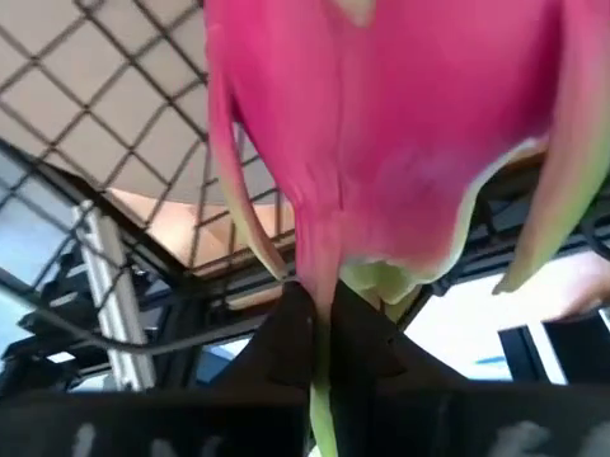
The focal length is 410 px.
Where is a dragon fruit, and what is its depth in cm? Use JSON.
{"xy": [389, 95], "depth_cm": 7.8}
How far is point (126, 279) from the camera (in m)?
0.299
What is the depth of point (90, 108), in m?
0.242
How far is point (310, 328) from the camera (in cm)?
7.5
